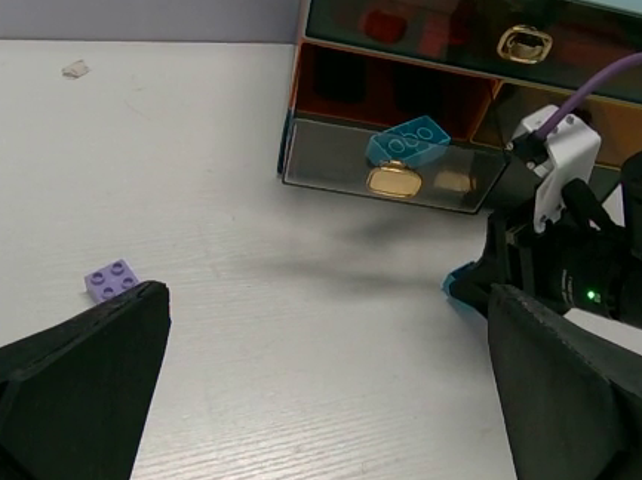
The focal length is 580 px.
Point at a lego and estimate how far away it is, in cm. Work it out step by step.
Position in the image: (114, 277)
Opposite edges: (88, 292), (130, 271)
Apparent size = sqrt((130 - 88)^2 + (292 - 271)^2) = 47 px
Physical size ≈ 3.4 cm
Distance from the camera = focal length * physical size / apparent size = 580 * 3.4 / 47 = 42.0 cm
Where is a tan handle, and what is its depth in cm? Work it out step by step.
Position in the image: (527, 46)
Opposite edges: (501, 38), (548, 53)
Apparent size = sqrt((548 - 501)^2 + (53 - 38)^2) = 49 px
Physical size ≈ 3.9 cm
Distance from the camera = focal length * physical size / apparent size = 580 * 3.9 / 49 = 46.2 cm
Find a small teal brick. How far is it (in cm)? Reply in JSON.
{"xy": [414, 142], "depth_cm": 48.0}
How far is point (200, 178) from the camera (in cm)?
54.3
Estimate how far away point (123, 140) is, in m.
0.553
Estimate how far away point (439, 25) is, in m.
0.434
